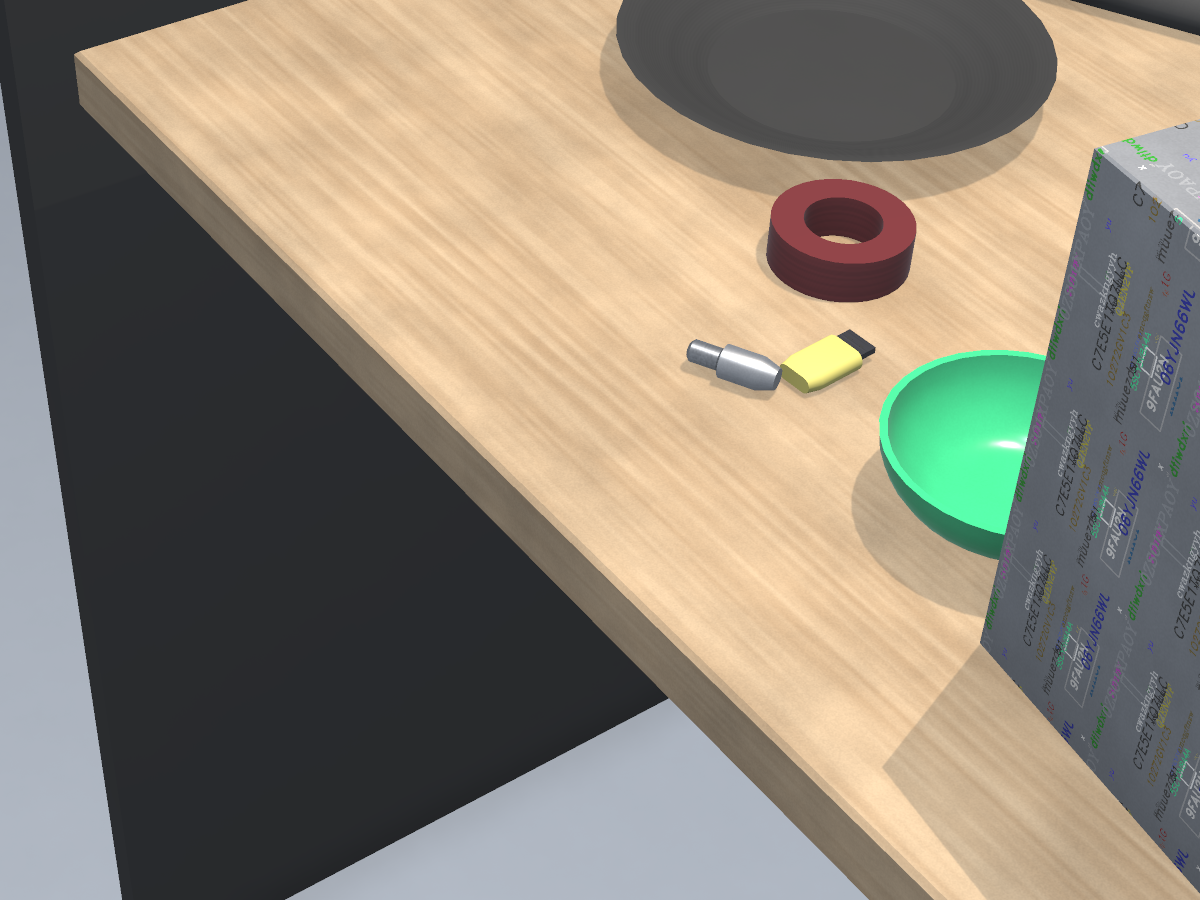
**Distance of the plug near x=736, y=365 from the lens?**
Roughly 82.6 centimetres

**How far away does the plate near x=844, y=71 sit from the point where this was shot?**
Roughly 100.0 centimetres

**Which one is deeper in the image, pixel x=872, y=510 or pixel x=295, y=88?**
Pixel x=295, y=88

